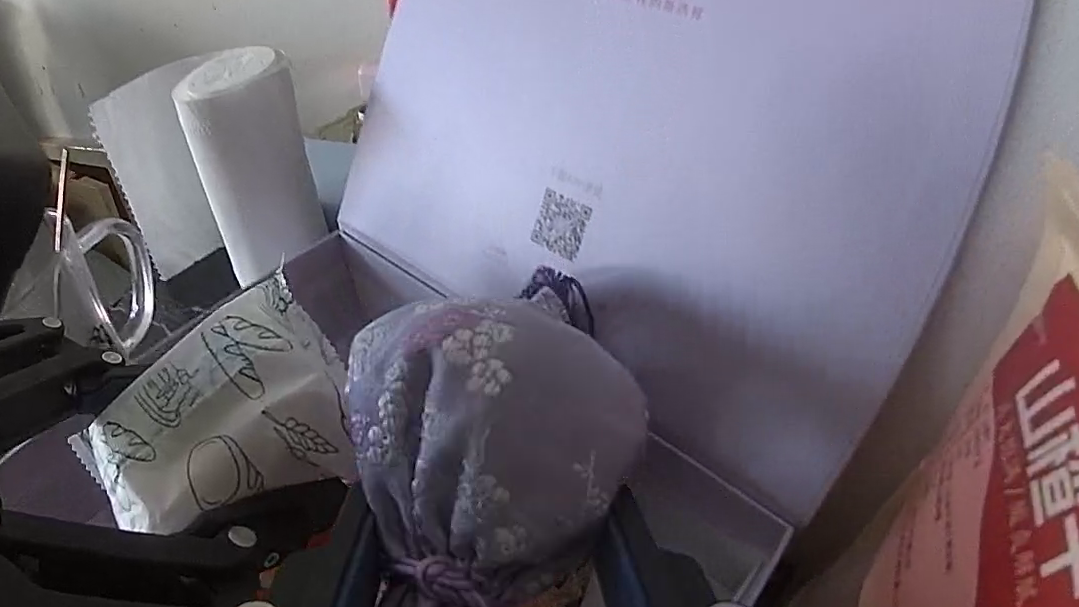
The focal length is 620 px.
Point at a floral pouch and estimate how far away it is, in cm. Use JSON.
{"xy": [492, 407], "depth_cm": 9.8}
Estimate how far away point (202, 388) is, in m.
0.161
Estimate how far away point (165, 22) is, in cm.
52.4
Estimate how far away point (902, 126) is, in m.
0.122
